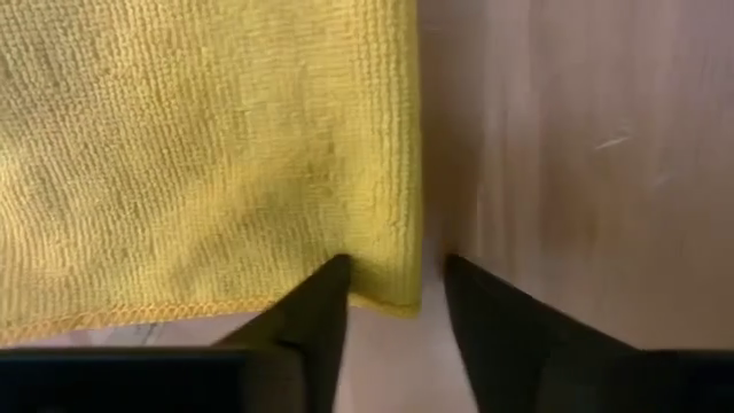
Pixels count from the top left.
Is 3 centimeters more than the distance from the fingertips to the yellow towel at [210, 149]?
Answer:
no
